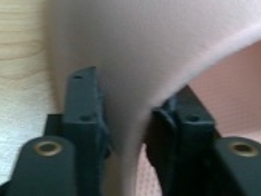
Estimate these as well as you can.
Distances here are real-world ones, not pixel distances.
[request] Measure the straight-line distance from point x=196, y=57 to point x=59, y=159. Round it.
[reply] approximately 0.04 metres
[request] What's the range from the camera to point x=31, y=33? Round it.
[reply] approximately 0.15 metres
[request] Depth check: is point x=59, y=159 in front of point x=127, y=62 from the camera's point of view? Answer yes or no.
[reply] yes
